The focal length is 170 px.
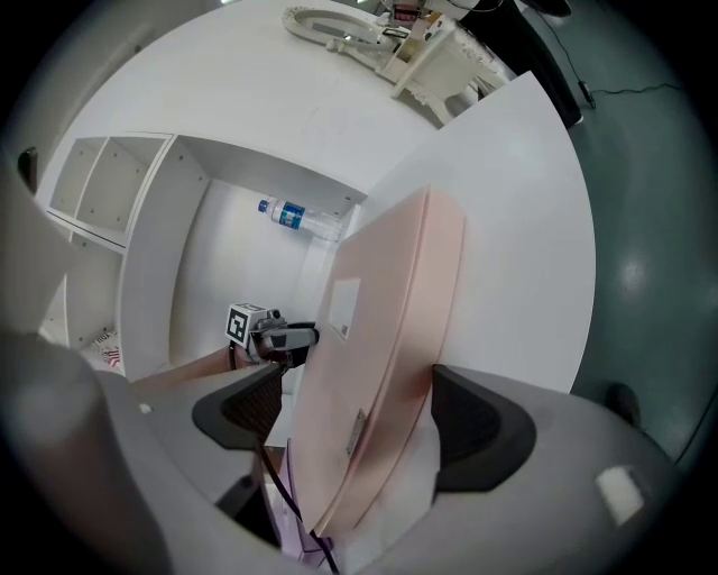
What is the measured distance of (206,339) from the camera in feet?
1.611

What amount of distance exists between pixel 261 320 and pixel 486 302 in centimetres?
33.3

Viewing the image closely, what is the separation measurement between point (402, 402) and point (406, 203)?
141mm

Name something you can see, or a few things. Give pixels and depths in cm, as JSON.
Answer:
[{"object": "box", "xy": [381, 327], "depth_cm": 8.9}]

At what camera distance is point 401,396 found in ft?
0.314

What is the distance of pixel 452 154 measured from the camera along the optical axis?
0.139 metres

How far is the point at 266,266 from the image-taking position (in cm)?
54.6

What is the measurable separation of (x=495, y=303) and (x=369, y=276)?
79 mm

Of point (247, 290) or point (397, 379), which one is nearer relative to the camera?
point (397, 379)

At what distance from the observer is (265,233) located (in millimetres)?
531

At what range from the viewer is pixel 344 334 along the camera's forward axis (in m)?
0.123

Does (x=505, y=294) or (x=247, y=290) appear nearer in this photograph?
(x=505, y=294)

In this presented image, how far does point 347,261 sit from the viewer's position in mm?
157

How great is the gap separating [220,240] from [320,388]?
60.4 cm

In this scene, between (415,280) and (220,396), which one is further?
(415,280)

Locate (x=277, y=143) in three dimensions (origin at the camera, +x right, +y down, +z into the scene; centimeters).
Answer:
(-22.4, -39.8, 37.1)

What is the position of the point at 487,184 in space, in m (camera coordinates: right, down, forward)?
(0.097, -0.074, 0.097)

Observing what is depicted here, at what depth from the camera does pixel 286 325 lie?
1.067ft
